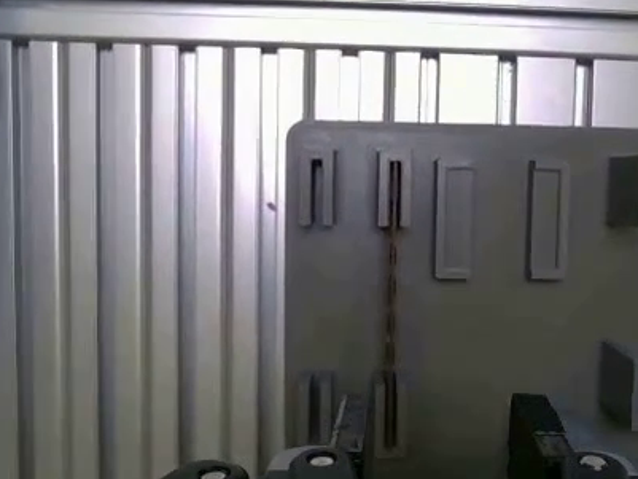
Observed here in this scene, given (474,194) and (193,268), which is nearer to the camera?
(474,194)

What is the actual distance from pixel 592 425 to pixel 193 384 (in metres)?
0.206

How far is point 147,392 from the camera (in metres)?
0.330

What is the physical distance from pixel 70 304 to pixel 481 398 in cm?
21.1

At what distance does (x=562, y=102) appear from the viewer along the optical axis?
304 mm

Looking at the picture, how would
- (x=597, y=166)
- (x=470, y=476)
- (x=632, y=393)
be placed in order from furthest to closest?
1. (x=470, y=476)
2. (x=597, y=166)
3. (x=632, y=393)

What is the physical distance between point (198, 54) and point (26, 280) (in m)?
0.140

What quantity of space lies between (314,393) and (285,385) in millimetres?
17

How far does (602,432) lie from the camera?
313 millimetres

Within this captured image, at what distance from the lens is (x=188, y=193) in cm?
32.0

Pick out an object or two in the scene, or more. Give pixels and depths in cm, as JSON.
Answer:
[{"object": "grey tray", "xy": [517, 344], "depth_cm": 31.0}]

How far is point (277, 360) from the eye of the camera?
1.066 feet

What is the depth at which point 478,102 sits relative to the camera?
12.05 inches

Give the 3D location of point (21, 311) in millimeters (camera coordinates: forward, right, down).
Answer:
(330, -147, 35)

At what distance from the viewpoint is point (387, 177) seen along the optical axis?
28.9cm

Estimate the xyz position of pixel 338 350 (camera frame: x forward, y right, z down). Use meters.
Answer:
(0.315, 0.010, 0.055)

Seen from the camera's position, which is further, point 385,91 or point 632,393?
point 385,91

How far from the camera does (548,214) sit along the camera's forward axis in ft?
0.974
